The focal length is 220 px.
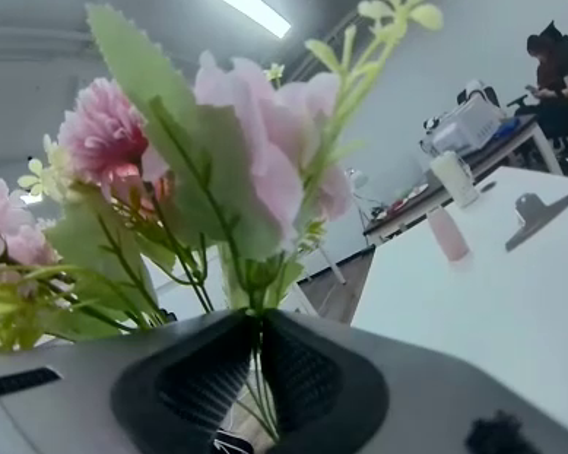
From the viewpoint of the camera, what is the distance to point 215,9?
1814 mm

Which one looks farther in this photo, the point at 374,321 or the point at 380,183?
the point at 380,183

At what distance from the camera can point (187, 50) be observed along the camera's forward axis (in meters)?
2.118

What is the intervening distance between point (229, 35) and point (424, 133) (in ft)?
9.846

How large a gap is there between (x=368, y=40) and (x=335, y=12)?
0.711m

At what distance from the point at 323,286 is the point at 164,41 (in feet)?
13.343

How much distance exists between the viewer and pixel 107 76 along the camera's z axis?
1659mm

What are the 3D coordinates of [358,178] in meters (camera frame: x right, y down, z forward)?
(0.527, -0.329, 1.495)

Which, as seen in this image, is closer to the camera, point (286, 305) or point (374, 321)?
point (374, 321)

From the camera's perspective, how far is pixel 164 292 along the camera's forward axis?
3686mm

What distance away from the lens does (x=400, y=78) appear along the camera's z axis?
2526 mm

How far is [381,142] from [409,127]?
0.444m

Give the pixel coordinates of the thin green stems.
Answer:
(260, 370)

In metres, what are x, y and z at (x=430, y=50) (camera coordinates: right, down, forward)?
(2.083, -2.321, 2.188)

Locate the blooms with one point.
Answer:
(275, 140)

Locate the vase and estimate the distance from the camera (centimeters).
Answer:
(447,229), 43.7 centimeters

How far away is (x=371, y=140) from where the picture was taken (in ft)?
9.924

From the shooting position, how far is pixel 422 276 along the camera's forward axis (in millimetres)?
508

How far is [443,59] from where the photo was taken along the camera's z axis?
2.147m

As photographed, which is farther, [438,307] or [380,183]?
[380,183]
